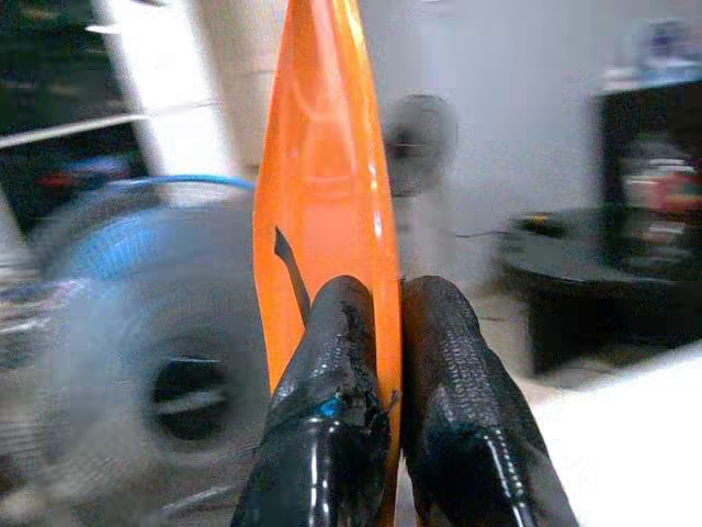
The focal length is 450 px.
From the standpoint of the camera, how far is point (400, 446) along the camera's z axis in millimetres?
68

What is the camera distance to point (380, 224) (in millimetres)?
72

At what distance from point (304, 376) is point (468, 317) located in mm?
29

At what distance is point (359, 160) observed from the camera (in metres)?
0.072

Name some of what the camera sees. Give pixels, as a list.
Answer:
- plate (326, 210)

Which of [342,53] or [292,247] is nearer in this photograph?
[342,53]

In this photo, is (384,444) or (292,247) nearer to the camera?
(384,444)

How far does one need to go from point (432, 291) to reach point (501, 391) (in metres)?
0.022

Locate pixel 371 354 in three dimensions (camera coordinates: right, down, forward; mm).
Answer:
(3, 14, 68)

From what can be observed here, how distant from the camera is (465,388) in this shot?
6.1 cm

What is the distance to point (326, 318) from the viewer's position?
72 millimetres

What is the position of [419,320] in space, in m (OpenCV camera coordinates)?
(0.011, 0.010, 0.074)

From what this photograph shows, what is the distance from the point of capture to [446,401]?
0.198ft

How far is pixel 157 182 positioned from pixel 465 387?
0.480m

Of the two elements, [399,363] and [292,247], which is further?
[292,247]

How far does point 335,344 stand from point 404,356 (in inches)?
0.50

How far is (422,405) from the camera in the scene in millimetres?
64

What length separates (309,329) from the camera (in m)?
0.072
